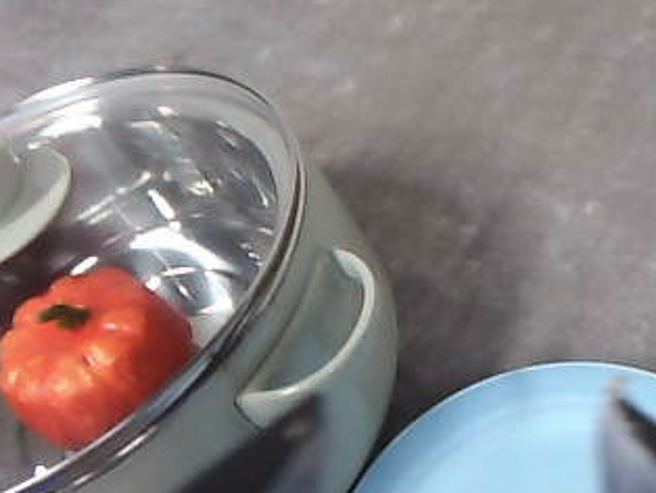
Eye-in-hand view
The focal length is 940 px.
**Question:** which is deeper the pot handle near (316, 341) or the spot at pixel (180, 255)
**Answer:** The spot at pixel (180, 255).

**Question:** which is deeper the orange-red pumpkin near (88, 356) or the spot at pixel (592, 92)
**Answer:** The spot at pixel (592, 92).

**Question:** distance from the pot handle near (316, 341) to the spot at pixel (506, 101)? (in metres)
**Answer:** Around 0.265 metres.

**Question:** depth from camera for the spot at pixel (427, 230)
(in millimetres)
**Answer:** Around 528 millimetres.

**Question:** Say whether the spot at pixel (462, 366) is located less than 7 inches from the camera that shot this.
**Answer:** No.

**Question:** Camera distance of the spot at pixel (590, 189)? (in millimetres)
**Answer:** Around 502 millimetres.

